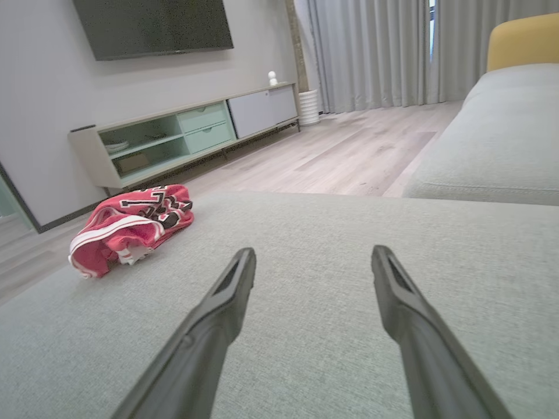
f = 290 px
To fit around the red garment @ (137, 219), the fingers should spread 91 mm.
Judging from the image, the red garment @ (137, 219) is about 203 mm long.
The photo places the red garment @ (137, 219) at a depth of 372 mm.
